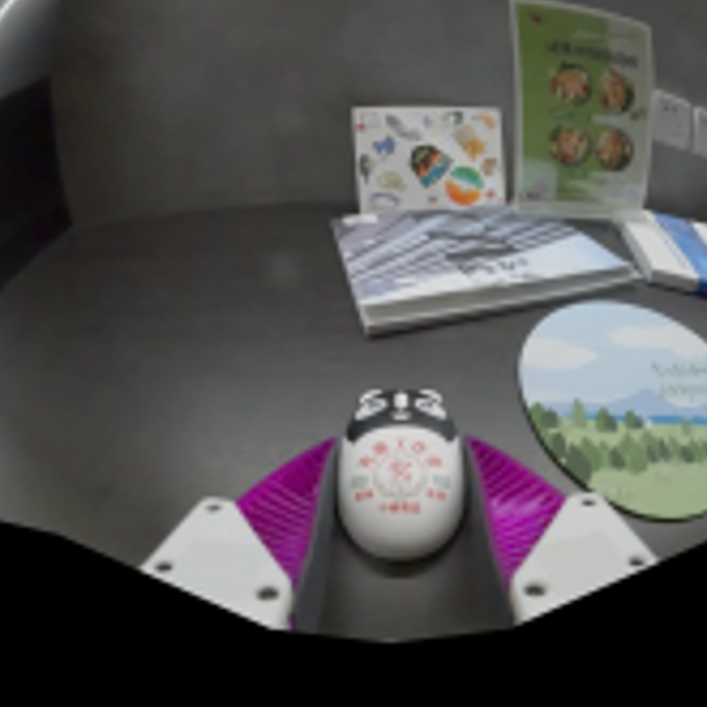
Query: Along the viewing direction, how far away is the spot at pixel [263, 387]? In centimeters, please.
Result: Close to 26.0 centimeters.
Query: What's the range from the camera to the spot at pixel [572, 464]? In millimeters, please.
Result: 181 millimeters.
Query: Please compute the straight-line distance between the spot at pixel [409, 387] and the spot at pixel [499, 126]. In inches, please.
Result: Best guess: 16.6 inches.
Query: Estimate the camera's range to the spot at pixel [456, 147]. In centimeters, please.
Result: Estimated at 44.5 centimeters.
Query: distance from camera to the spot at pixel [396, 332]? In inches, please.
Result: Maybe 11.7 inches.
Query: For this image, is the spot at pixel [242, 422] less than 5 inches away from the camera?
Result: Nope.
